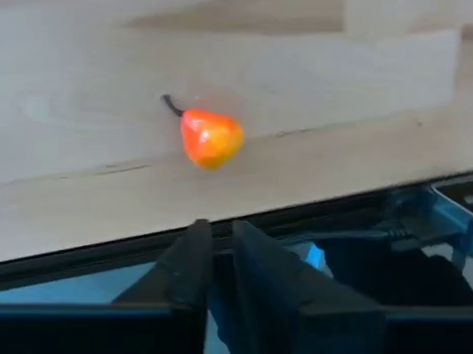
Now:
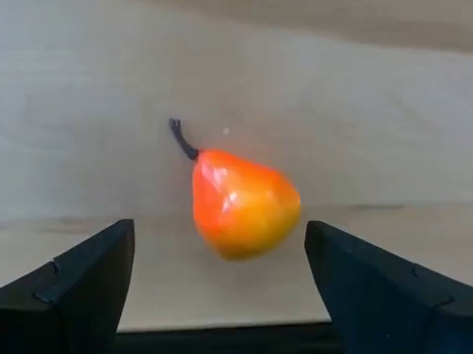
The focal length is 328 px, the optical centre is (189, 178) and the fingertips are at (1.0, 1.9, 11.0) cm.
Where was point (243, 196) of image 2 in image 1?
[211, 132]
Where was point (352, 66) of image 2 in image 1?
[263, 49]
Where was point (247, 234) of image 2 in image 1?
[216, 152]
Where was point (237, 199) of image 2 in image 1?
[207, 134]
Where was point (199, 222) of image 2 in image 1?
[188, 151]
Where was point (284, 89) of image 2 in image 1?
[226, 68]
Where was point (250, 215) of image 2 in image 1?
[216, 141]
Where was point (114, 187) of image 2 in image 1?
[134, 140]
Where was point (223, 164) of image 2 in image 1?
[198, 116]
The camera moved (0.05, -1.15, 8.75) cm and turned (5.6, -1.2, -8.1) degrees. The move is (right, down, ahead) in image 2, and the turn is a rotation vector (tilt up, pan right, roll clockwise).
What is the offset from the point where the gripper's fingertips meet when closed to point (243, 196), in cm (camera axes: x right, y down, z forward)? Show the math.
In image 1: (211, 132)
Lens distortion: small
Without the rotation = (211, 132) rotated by (-5.6, 1.2, 8.1) degrees = (222, 168)
Parallax in y = 168 - 196 = -28 px
Pixels from centre = 168 - 178 = -10 px
Depth = (focal length · move down - pixels from centre · move ahead) / parallax = (328 · (-1.15) - (-10) · 8.75) / (-28) = (-377.2 - (-87.5)) / (-28) = -289.7 / (-28) = 10.3 cm
Right of the camera = (x - centre x) · depth / focal length = (243 - 189) · 10.3 / 328 = 1.7 cm
Down from the camera = (y - centre y) · depth / focal length = (196 - 178) · 10.3 / 328 = 0.6 cm
From the fingertips = (right, down, depth) - fingertips = (1.7, 0.6, 10.3) - (1.0, 1.9, 11.0) = (0.7, -1.3, -0.7) cm
If I closed now, would that point be between the fingertips? maybe
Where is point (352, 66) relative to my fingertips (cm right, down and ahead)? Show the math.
In image 1: (263, 49)
Lens distortion: small
Without the rotation = (263, 49) rotated by (-5.6, 1.2, 8.1) degrees = (283, 96)
Parallax in x = 283 - 352 = -69 px
Pixels from centre = 283 - 189 = 94 px
Depth = (focal length · move right - pixels from centre · move ahead) / parallax = (328 · 0.05 - 94 · 8.75) / (-69) = (16.4 - 822.5) / (-69) = -806.1 / (-69) = 11.7 cm
Right of the camera = (x - centre x) · depth / focal length = (352 - 189) · 11.7 / 328 = 5.8 cm
Down from the camera = (y - centre y) · depth / focal length = (66 - 178) · 11.7 / 328 = -4.0 cm
From the fingertips = (right, down, depth) - fingertips = (5.8, -4.0, 11.7) - (1.0, 1.9, 11.0) = (4.8, -5.9, 0.7) cm
If I closed now, would that point be between the fingertips? no
